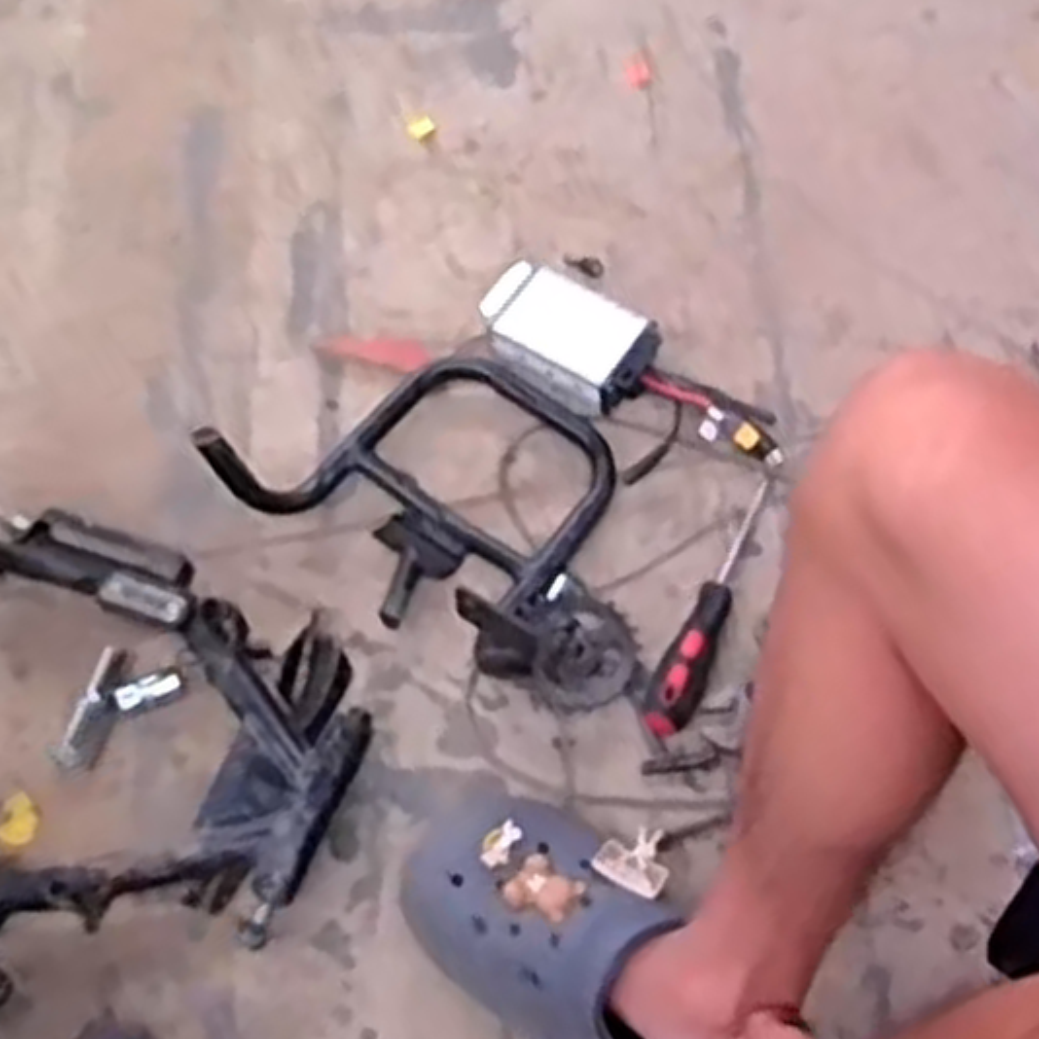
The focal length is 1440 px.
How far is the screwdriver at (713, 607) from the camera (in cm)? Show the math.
Edge pixels: (773, 485), (648, 735)
Physical size parallel to the image plane: about 18.5 cm
Size in pixels = sqrt((773 - 648)^2 + (735 - 485)^2) = 280 px
Distance from the camera = focal length * physical size / size in pixels = 1440 * 18.5 / 280 = 95.1 cm
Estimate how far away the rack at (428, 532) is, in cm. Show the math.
Edge pixels: (192, 435), (632, 678)
Physical size parallel to the image plane: about 33.6 cm
Size in pixels = sqrt((632 - 192)^2 + (678 - 435)^2) = 503 px
Distance from the camera = focal length * physical size / size in pixels = 1440 * 33.6 / 503 = 96.2 cm
